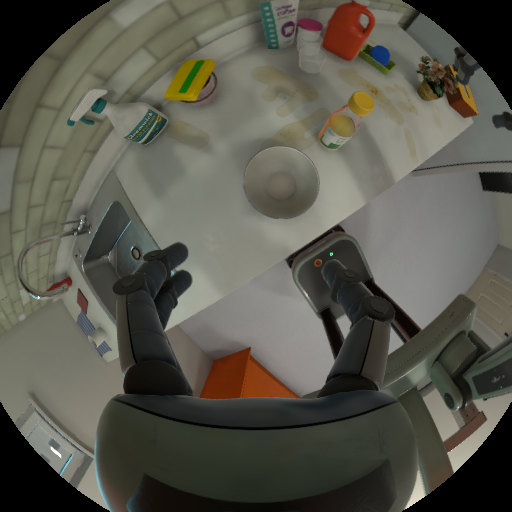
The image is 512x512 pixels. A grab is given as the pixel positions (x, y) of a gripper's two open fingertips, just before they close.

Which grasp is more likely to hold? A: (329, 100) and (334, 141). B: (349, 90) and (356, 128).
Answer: B

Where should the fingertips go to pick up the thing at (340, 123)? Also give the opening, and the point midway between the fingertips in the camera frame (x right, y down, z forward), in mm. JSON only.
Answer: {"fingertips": [[339, 99], [368, 123]], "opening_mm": 59, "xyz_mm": [153, -224, 179]}

